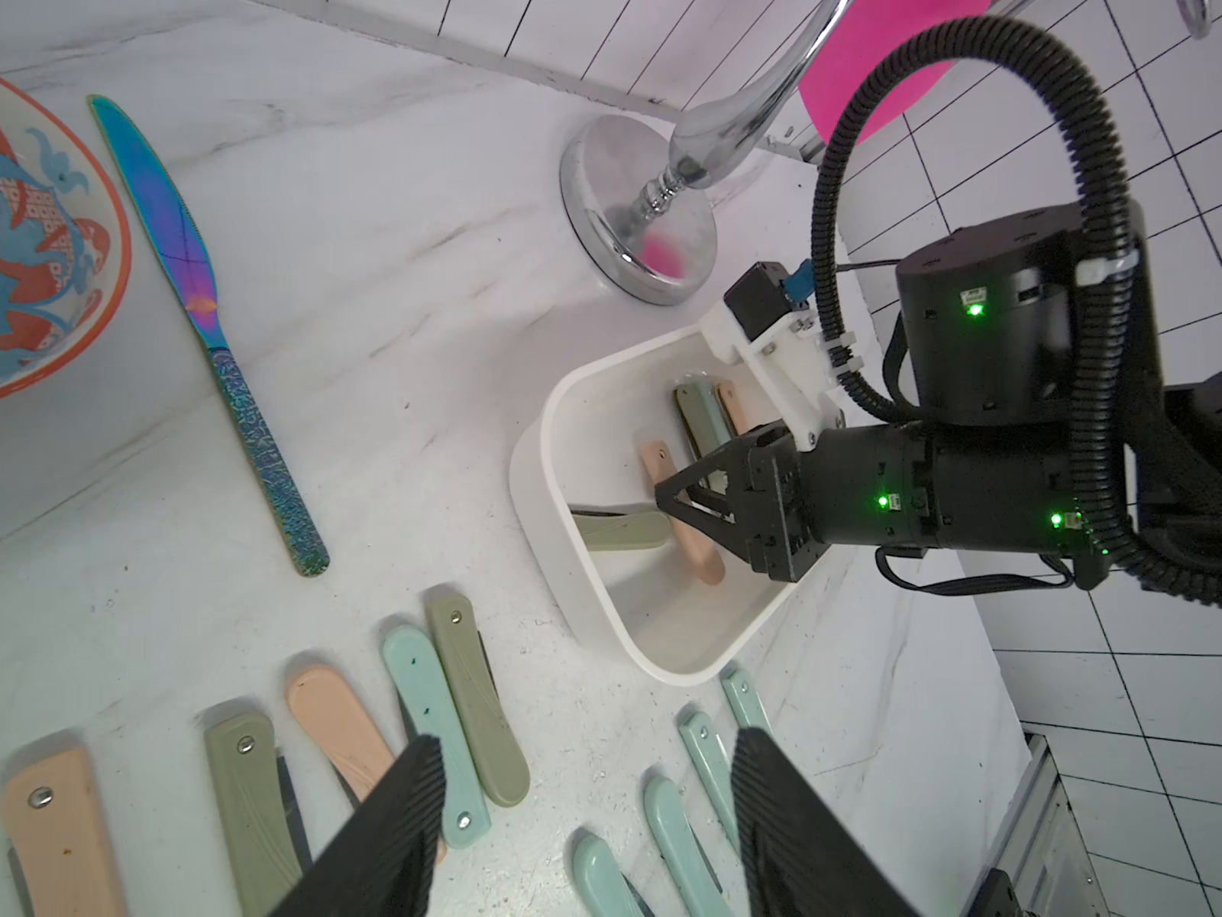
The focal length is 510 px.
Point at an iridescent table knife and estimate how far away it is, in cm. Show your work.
Position in the image: (169, 224)
Opposite edges: (114, 103), (323, 570)
Apparent span = √((323 − 114)² + (570 − 103)²) = 512 px
Actual span ≈ 22.1 cm
Distance = focal length × actual span ÷ apparent span = 510 × 22.1 ÷ 512 = 22.0 cm
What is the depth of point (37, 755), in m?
0.175
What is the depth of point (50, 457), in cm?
19.5
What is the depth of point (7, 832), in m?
0.163
